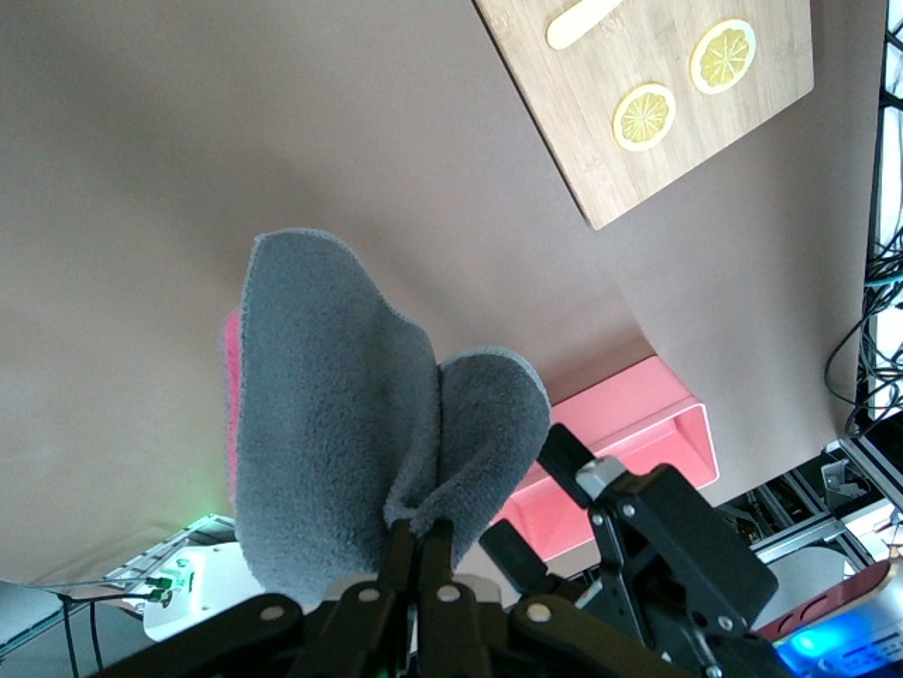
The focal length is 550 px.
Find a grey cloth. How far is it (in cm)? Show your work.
Pixel: (361, 434)
Opposite edges: (241, 414), (548, 424)
Apparent span = sqrt((548 - 241)^2 + (424 - 414)^2) = 307 px
Actual span: about 9.8 cm
Distance from the camera = focal length * actual span / apparent span = 550 * 9.8 / 307 = 17.6 cm
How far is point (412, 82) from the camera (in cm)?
43.5
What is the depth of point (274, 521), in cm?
16.0
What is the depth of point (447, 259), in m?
0.564
